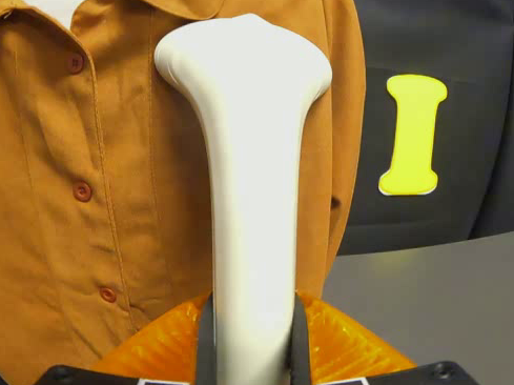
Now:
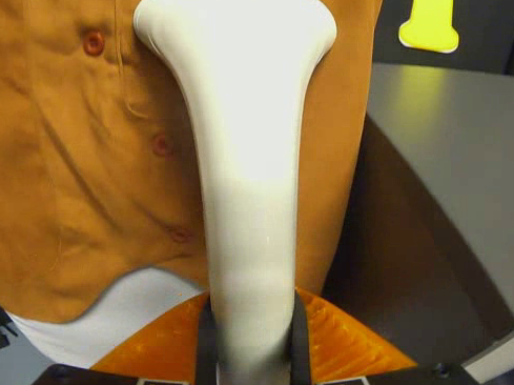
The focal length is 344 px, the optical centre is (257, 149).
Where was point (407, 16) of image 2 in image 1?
[387, 165]
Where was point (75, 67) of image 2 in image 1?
[92, 309]
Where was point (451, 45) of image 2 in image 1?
[430, 187]
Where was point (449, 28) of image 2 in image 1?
[428, 171]
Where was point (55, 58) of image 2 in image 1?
[75, 300]
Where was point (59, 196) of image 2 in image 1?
hidden
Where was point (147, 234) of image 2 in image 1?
out of view
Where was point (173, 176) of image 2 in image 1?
hidden
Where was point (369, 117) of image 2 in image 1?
hidden
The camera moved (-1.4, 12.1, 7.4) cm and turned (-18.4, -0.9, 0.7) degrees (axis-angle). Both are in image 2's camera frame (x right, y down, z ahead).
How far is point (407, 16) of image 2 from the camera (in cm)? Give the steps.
In image 1: (387, 165)
Lens distortion: too large to triangulate
Depth ≈ 61.2 cm
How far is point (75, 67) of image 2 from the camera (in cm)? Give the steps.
In image 1: (92, 309)
Lens distortion: too large to triangulate
Depth ≈ 17.6 cm
